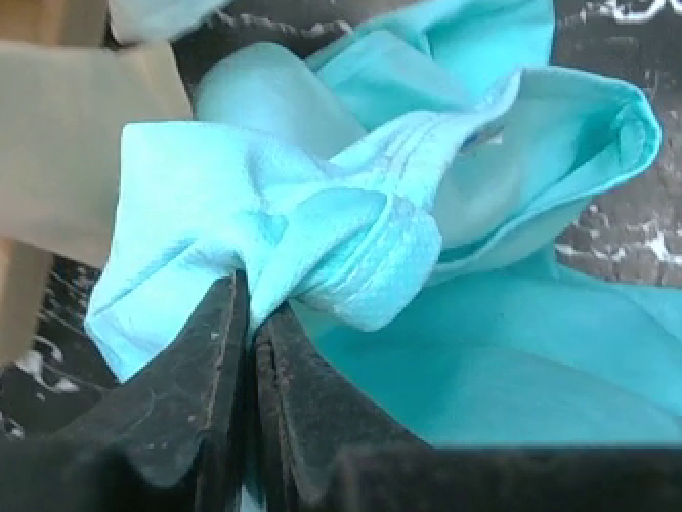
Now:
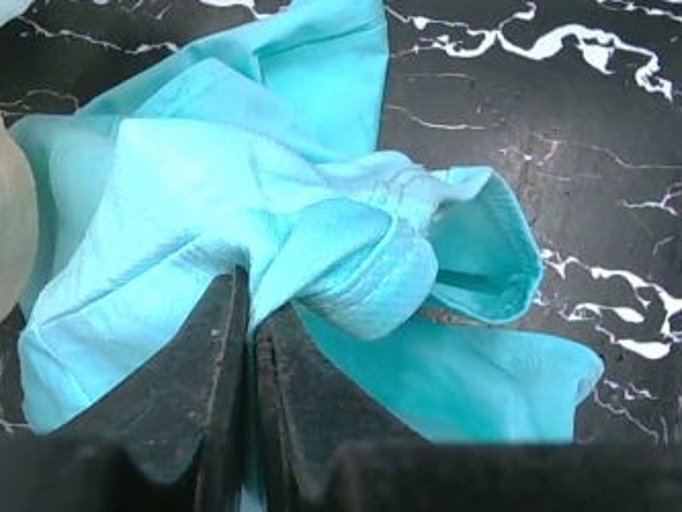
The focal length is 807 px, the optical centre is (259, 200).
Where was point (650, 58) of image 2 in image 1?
out of view
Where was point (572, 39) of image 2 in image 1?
out of view
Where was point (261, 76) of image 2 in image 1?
[430, 51]
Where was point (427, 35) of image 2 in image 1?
[594, 1]
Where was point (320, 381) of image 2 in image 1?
on the gripper
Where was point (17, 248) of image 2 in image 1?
hidden
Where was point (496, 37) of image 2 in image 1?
out of view
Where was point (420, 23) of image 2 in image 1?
out of view
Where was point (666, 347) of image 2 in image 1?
out of view
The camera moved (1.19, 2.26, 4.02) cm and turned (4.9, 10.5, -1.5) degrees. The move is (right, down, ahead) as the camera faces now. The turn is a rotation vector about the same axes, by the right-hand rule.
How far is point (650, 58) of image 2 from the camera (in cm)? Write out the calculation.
Match in image 1: out of view, so can't triangulate
Depth by eye ≈ 43.5 cm
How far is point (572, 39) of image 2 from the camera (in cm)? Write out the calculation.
Match in image 1: out of view, so can't triangulate
Depth by eye ≈ 43.7 cm
